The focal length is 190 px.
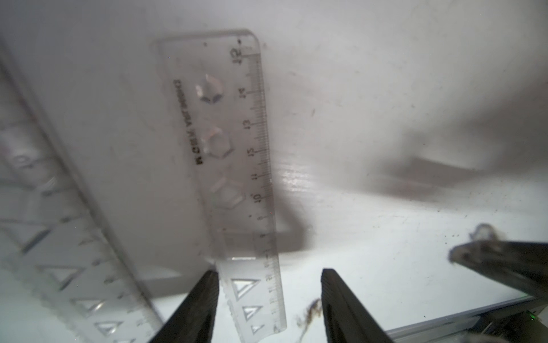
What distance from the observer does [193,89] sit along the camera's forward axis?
59mm

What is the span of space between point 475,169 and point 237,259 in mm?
151

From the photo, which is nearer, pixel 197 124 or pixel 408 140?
pixel 197 124

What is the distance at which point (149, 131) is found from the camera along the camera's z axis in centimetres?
6.1

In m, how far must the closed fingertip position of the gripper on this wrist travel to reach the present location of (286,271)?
0.01

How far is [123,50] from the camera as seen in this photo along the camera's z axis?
0.05 meters

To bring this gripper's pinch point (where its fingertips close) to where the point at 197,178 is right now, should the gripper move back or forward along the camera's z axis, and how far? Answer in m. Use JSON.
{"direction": "back", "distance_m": 0.024}

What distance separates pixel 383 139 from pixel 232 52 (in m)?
0.07

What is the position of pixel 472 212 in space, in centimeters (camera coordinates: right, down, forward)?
(14.6, 3.0, 14.0)

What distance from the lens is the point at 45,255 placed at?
0.07 meters

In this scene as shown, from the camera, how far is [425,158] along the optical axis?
10.1 cm

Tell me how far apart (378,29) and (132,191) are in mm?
100

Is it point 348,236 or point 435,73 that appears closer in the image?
point 435,73

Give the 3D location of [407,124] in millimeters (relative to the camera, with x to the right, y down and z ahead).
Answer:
(62, -18, 87)

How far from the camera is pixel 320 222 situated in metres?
0.10

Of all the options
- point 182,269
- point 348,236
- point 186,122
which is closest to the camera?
point 186,122

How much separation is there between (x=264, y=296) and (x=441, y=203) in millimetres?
123

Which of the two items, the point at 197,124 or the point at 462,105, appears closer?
the point at 197,124

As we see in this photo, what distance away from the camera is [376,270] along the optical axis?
0.13 meters

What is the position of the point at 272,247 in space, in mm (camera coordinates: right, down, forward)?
(1, 37, 96)

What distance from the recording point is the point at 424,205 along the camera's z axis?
0.12 meters

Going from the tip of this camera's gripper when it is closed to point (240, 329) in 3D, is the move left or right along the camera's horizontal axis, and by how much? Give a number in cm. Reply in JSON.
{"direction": "left", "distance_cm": 1.9}

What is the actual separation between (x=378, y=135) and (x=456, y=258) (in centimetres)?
16.0

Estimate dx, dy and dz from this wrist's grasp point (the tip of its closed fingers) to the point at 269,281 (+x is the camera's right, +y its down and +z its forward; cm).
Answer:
(-0.1, 0.9, 1.1)

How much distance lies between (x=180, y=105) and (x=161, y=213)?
39 mm

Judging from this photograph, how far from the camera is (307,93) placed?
0.228 feet

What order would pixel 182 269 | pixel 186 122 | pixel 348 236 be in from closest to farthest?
pixel 186 122 → pixel 182 269 → pixel 348 236
